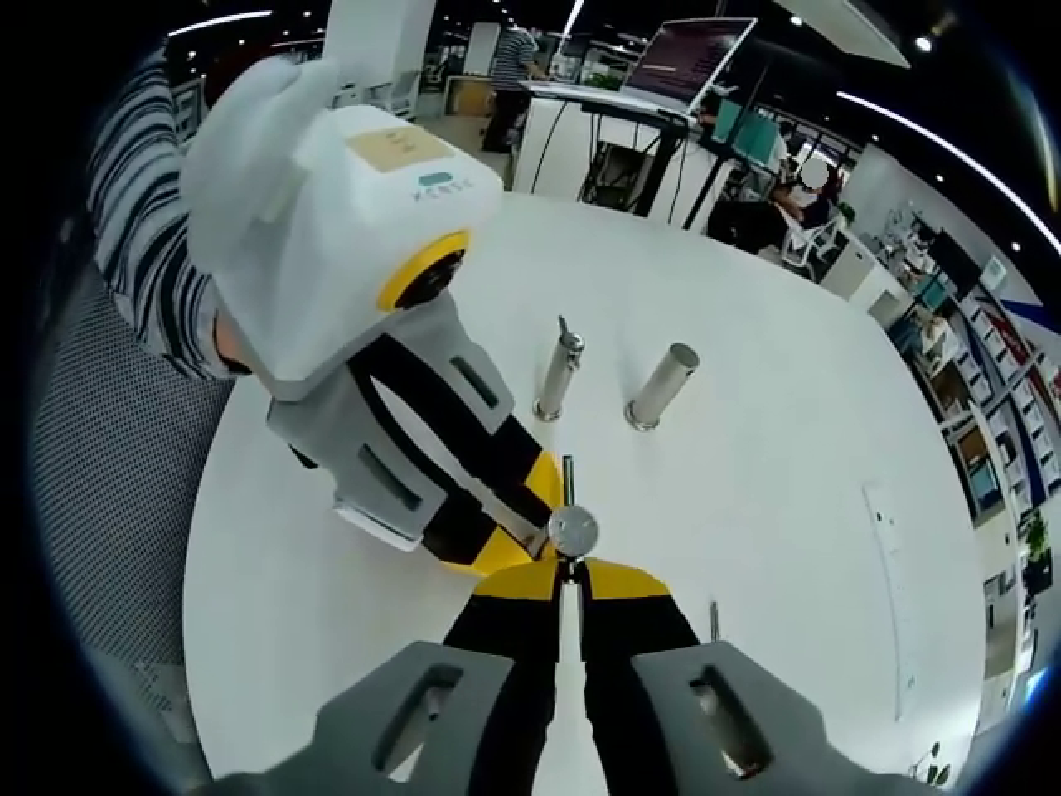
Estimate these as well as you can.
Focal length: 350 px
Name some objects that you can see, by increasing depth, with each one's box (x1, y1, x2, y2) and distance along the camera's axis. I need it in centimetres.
- silver metal cylinder: [547, 506, 600, 559]; 12.2 cm
- silver metal cylinder: [532, 317, 585, 421]; 17.8 cm
- silver metal cylinder: [625, 343, 700, 431]; 18.8 cm
- white office chair: [781, 212, 845, 277]; 169.0 cm

